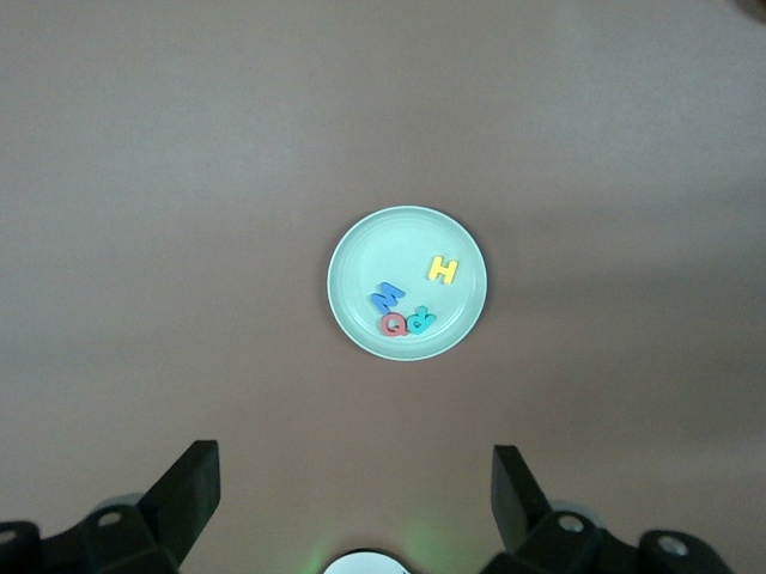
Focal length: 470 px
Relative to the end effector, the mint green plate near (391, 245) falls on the right.
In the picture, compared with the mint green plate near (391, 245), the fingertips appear lower.
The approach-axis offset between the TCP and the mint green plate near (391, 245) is 17 inches.
